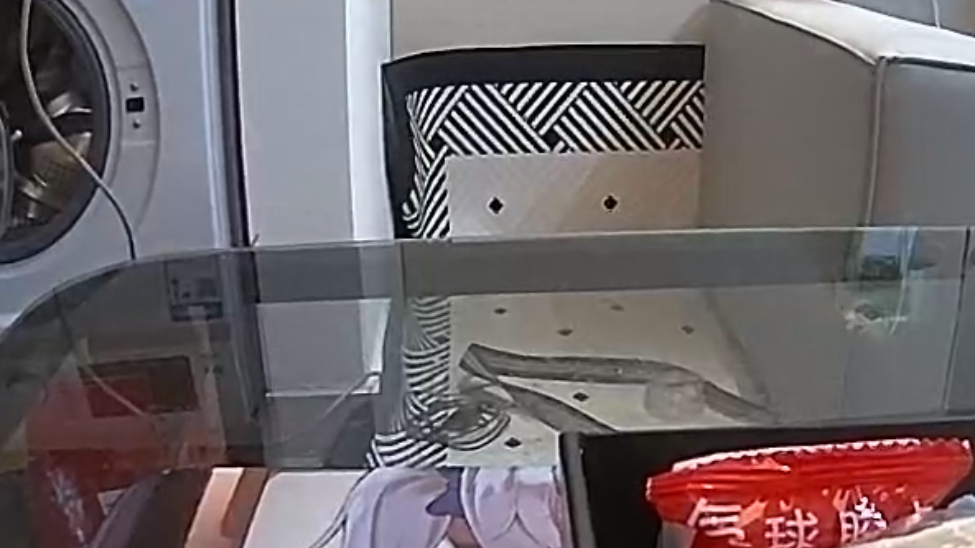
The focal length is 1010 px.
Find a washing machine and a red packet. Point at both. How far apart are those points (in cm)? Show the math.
Washing machine: at (25, 91), depth ≈ 99.0 cm
Red packet: at (799, 519), depth ≈ 18.7 cm
Difference across the image ≈ 80.2 cm
Depth difference = 99.0 - 18.7 = 80.3 cm
Distance = sqrt(difference across the image^2 + depth difference^2) = sqrt(80.2^2 + 80.3^2) = 113.5 cm
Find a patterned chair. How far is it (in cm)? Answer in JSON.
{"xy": [552, 140], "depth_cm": 165.2}
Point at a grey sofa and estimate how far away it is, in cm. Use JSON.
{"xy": [964, 91], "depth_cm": 91.5}
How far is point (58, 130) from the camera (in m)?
1.017
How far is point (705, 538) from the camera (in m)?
0.187
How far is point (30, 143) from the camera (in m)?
1.011
